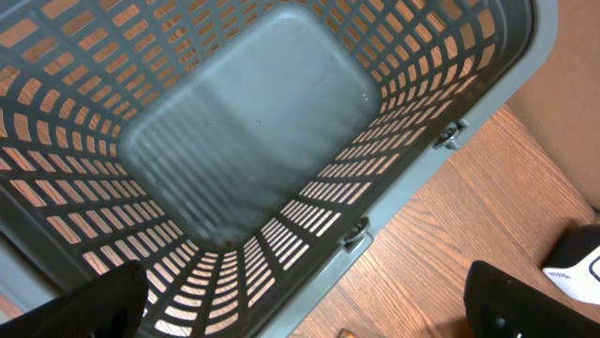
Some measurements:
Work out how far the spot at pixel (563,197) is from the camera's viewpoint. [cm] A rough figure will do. 57 cm.
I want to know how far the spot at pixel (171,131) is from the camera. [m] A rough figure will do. Estimated at 0.43 m.
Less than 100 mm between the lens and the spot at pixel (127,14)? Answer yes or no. no
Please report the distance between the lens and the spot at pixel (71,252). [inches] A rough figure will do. About 8 in.
